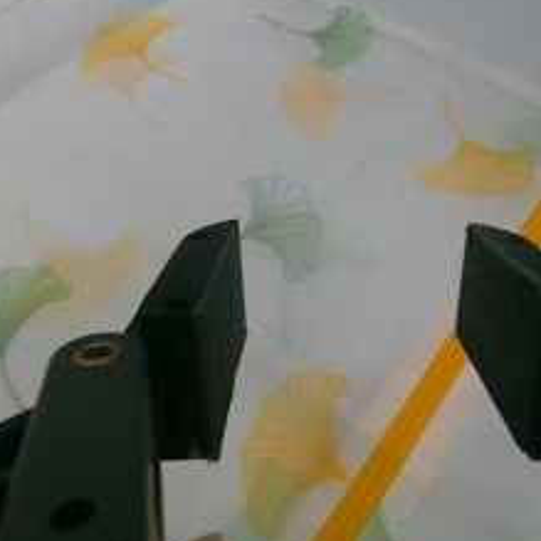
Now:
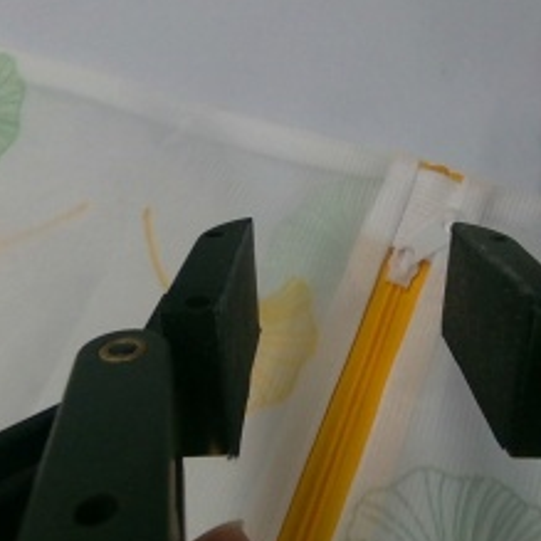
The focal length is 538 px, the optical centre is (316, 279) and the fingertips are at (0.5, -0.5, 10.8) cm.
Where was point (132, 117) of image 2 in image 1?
[435, 58]
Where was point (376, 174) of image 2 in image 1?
out of view
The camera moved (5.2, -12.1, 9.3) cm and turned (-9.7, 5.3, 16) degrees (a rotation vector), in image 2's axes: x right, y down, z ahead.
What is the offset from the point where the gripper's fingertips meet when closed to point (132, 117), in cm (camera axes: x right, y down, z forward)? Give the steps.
Same point in image 1: (435, 58)
Lens distortion: small
Corrected for the turn = (435, 58) rotated by (9.7, -5.3, -16) degrees = (309, -73)
Disparity in y = -73 - 117 = -190 px
Pixels from centre = -73 - 279 = -352 px
Depth = (focal length · move down - pixels from centre · move ahead) / disparity = (538 · (-12.1) - (-352) · 9.3) / (-190) = (-6509.8 - (-3273.6)) / (-190) = -3236.2 / (-190) = 17.0 cm
Right of the camera = (x - centre x) · depth / focal length = (132 - 316) · 17.0 / 538 = -5.8 cm
Down from the camera = (y - centre y) · depth / focal length = (117 - 279) · 17.0 / 538 = -5.1 cm
From the fingertips = (right, down, depth) - fingertips = (-5.8, -5.1, 17.0) - (0.5, -0.5, 10.8) = (-6.3, -4.6, 6.2) cm
Between the fingers? no
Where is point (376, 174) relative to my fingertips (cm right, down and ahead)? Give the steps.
Same point in image 1: out of view, so can't triangulate
Depth ≈ 15.6 cm
Right of the camera = (x - centre x) · depth / focal length = (376 - 316) · 15.6 / 538 = 1.7 cm
Down from the camera = (y - centre y) · depth / focal length = (174 - 279) · 15.6 / 538 = -3.0 cm
From the fingertips = (right, down, depth) - fingertips = (1.7, -3.0, 15.6) - (0.5, -0.5, 10.8) = (1.2, -2.5, 4.8) cm
Between the fingers? no
